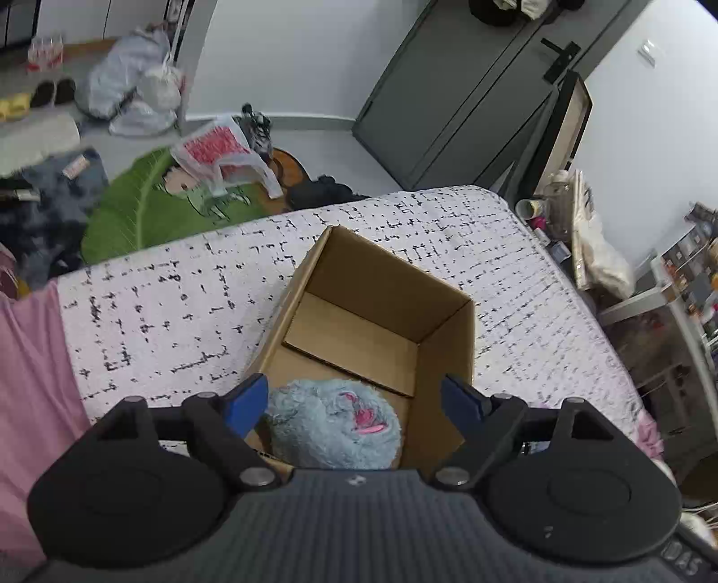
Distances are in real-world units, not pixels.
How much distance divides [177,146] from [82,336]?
3.020 feet

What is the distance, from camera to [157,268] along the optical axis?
26.5 centimetres

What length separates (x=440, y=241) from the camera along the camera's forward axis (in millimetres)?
497

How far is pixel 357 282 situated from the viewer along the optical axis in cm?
31.5

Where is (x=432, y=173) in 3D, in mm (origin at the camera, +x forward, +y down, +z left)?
(1362, -551, -335)

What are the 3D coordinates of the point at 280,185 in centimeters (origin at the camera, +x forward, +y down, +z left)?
(108.2, -39.0, 25.8)

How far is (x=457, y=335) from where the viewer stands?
29.2cm

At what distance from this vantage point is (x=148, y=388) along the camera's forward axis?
215 millimetres

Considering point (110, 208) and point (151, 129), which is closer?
point (110, 208)

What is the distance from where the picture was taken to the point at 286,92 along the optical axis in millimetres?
1153

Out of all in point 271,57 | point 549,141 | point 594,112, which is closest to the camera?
point 549,141

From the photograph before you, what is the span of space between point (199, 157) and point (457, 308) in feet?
3.065

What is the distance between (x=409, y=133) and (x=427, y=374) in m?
1.355

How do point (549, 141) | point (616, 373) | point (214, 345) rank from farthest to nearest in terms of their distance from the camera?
point (549, 141), point (616, 373), point (214, 345)

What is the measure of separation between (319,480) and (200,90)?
1.283 m

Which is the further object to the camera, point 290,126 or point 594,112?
point 290,126

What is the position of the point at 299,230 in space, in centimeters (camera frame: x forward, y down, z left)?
(37.4, -7.9, 6.5)

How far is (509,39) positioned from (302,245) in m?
1.253

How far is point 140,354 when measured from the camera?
223 millimetres

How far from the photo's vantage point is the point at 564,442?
0.209ft

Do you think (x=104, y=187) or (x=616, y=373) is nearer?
(x=616, y=373)

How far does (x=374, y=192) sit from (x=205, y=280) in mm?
1181

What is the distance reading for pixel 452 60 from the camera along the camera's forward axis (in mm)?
1093
